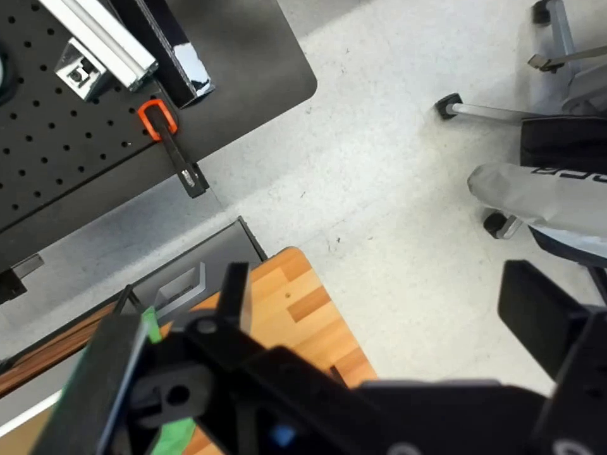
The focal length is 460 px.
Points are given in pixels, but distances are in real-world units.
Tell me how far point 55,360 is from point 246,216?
1.798 ft

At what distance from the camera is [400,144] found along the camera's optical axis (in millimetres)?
1258

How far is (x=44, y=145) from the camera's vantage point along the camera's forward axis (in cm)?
46.9

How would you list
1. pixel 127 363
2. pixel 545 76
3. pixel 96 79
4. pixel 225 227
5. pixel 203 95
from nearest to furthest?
pixel 127 363, pixel 96 79, pixel 203 95, pixel 225 227, pixel 545 76

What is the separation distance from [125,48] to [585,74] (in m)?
0.78

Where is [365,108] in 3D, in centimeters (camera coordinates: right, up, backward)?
(16.3, 31.5, -122.6)

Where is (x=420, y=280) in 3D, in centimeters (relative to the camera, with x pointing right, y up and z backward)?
(33.6, -15.1, -133.0)

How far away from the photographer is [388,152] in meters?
1.25

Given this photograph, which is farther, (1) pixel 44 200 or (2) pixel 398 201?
(2) pixel 398 201

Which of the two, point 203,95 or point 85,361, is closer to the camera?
point 85,361

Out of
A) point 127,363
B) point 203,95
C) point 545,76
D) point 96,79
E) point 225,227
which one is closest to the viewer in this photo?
point 127,363

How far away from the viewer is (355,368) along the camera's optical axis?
0.71m

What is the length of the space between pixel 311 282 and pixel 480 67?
914 millimetres

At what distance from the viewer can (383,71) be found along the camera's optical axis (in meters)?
1.22

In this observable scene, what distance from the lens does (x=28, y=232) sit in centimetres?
48.4

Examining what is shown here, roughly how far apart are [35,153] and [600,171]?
0.82m

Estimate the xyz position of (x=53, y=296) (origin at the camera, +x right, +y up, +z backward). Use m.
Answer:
(-0.621, -0.171, -1.148)

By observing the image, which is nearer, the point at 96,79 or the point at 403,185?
the point at 96,79

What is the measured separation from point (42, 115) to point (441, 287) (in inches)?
44.82

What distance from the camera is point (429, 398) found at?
0.09m

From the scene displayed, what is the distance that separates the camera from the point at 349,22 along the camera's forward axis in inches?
46.85

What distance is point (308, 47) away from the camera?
3.872 feet

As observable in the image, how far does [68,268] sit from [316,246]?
2.063 feet
